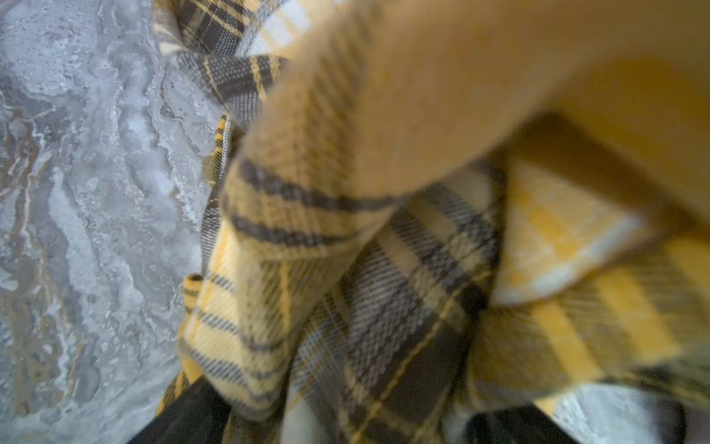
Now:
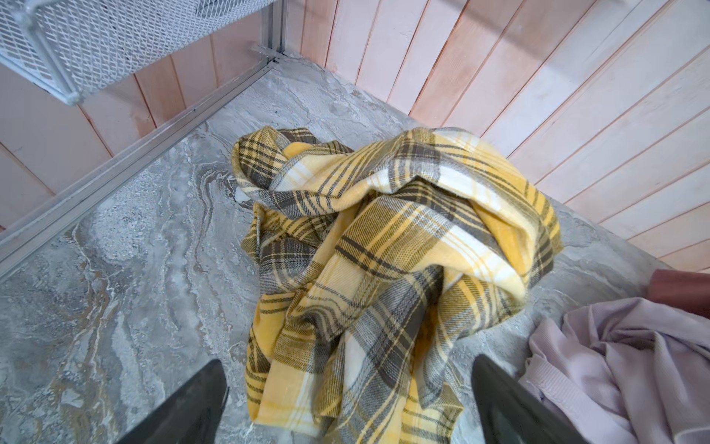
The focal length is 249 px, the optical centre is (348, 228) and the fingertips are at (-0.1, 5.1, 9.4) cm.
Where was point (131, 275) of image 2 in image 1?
[66, 117]
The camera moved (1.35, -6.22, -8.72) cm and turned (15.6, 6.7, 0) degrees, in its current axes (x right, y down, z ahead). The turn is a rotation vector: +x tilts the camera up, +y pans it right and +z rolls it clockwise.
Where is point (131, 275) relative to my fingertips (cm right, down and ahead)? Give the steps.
Same point in image 1: (66, 117)
Lens distortion: small
Corrected for the turn = (66, 117) rotated by (-15.6, -6.7, 0) degrees = (20, 181)
Parallax in x = 20 - 131 = -111 px
Pixels from centre = 20 - 348 = -328 px
Depth = (focal length × move right - pixels from centre × move ahead) / parallax = (249 × 1.35 - (-328) × (-8.72)) / (-111) = (336.15 - 2860.16) / (-111) = -2524.01 / (-111) = 22.7 cm
Right of the camera ≈ -19.8 cm
Down from the camera ≈ 3.9 cm
From the fingertips = (right, down, depth) - fingertips = (-19.8, 3.9, 22.7) - (-0.1, 5.1, 9.4) = (-19.7, -1.2, 13.3) cm
Between the fingers? no
